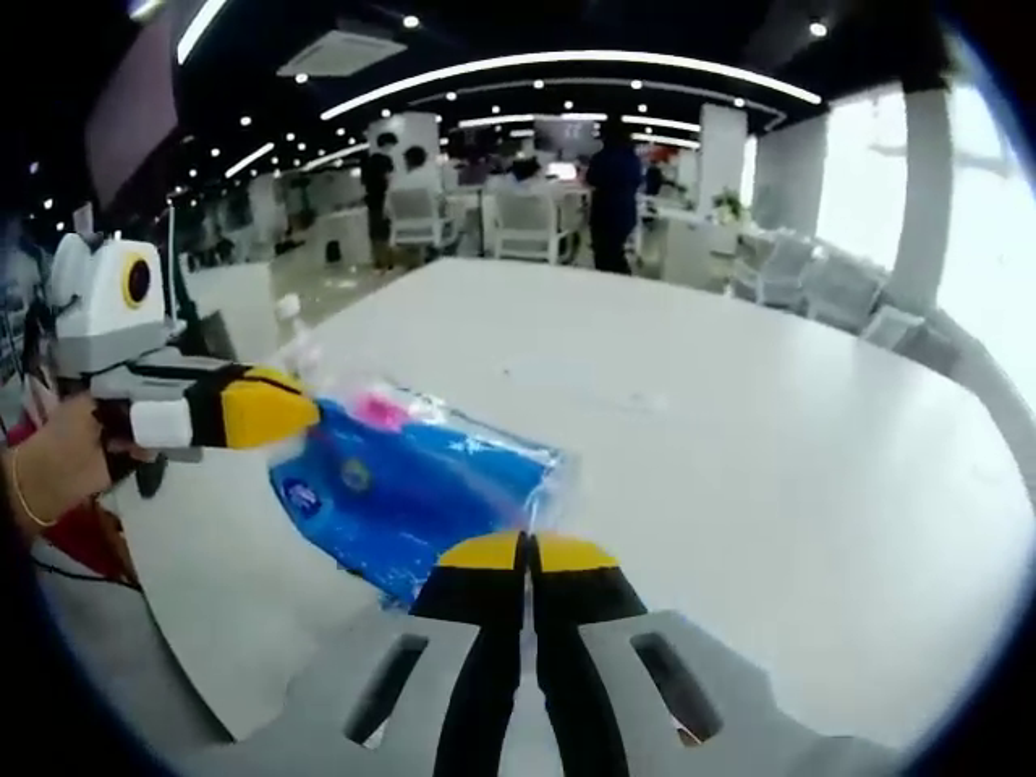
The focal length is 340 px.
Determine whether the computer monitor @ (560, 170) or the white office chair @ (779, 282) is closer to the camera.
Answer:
The white office chair is nearer the lens.
